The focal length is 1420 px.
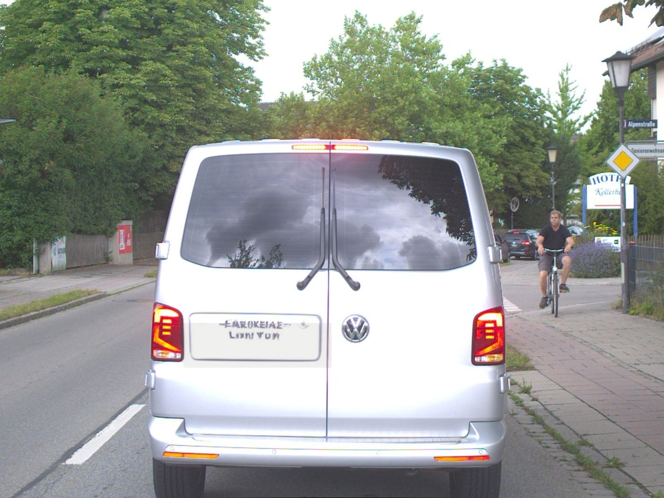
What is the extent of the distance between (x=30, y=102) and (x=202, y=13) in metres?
14.2

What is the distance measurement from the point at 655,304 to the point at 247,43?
1432 inches

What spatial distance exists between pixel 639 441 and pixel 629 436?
0.28 m

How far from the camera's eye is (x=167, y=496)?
24.0 ft

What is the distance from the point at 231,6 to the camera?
180ft

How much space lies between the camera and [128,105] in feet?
157

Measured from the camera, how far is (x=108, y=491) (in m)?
8.27

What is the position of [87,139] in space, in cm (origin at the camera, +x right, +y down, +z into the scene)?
(-681, -302, 3952)

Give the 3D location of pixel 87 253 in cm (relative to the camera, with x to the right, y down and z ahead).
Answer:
(-752, 14, 4375)

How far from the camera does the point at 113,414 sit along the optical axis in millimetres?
11530

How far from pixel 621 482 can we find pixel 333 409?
253 cm

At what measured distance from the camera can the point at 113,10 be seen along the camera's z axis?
5217cm

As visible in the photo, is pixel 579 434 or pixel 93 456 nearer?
pixel 93 456

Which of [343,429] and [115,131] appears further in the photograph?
[115,131]

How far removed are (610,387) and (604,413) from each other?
1.87 metres

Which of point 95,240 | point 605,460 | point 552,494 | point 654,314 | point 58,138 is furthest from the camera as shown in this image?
point 95,240

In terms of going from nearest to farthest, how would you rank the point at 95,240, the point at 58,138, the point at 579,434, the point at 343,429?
the point at 343,429, the point at 579,434, the point at 58,138, the point at 95,240

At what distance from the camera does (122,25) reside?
51115 millimetres

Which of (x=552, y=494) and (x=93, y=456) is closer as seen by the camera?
(x=552, y=494)

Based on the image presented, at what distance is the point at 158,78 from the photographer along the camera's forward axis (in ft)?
165

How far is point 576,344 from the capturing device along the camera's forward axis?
1738 centimetres

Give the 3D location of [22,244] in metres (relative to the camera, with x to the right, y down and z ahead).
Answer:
(-8.65, -0.12, 39.66)

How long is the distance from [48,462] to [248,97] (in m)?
48.3
